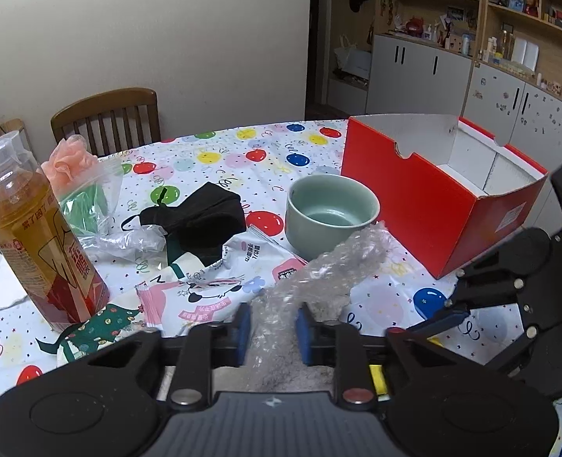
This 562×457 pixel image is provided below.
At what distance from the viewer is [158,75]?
97.4cm

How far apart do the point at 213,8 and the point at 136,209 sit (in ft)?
3.292

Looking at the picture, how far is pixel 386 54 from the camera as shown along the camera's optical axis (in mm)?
2055

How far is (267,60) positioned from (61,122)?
900mm

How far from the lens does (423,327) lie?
20.3 centimetres

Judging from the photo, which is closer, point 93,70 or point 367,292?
point 367,292

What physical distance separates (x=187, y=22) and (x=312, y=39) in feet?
7.322

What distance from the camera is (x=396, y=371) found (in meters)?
0.073

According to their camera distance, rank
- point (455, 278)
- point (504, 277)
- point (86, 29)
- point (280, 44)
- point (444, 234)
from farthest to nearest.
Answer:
point (280, 44)
point (86, 29)
point (455, 278)
point (444, 234)
point (504, 277)

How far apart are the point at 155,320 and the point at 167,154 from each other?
1.259 ft

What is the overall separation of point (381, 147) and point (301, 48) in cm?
113.4

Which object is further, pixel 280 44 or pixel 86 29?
pixel 280 44

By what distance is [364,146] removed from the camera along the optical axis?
0.351 m

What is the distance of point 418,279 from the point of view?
0.941 ft

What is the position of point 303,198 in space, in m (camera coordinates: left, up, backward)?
(-0.023, 0.030, -0.297)

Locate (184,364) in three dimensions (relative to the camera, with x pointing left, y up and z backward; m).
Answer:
(0.026, -0.037, -0.071)

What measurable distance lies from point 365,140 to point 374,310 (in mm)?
205

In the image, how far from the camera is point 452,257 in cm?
26.9

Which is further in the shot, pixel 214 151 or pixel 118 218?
pixel 214 151

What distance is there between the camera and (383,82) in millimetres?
2217

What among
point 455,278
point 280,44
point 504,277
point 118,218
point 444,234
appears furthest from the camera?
point 280,44

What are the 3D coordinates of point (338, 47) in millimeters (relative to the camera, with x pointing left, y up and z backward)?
(-616, 1899, -2623)

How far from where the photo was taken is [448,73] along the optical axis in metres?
1.627
